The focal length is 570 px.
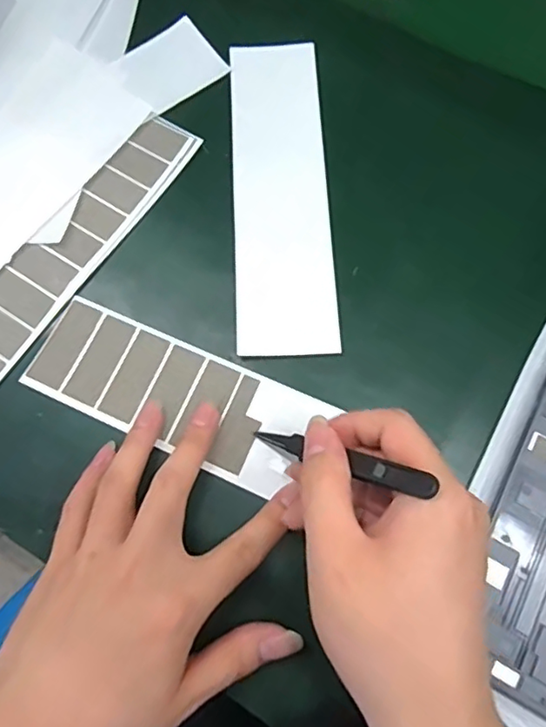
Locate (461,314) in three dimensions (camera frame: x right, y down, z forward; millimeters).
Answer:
(106, -28, 318)

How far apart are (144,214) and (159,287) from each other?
51 millimetres

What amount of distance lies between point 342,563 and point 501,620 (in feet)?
0.358

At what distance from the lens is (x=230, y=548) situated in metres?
0.275

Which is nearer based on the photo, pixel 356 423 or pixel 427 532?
pixel 427 532

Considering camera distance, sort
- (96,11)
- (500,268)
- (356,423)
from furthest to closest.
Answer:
(96,11), (500,268), (356,423)

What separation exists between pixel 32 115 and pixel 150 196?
3.96 inches

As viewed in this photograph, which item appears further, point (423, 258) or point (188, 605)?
point (423, 258)

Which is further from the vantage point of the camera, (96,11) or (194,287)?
(96,11)

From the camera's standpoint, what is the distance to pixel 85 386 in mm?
317

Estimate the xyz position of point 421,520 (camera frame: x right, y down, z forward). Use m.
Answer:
(0.054, 0.056, 0.215)

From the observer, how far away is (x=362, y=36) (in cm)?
36.6

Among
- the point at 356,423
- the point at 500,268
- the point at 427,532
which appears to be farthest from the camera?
the point at 500,268

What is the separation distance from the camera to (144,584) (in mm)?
256

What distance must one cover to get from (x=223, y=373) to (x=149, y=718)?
15.6 centimetres

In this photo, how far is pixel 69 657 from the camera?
0.796 ft

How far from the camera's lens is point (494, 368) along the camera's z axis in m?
0.309

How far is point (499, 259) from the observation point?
325 mm

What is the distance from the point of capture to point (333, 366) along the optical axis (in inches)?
12.34

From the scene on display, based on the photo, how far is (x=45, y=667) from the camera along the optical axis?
242mm

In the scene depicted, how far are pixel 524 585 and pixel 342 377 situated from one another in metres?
0.131

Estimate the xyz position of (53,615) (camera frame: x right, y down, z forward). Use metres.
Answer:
(-0.092, 0.104, 0.252)

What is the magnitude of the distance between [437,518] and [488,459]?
0.313 ft
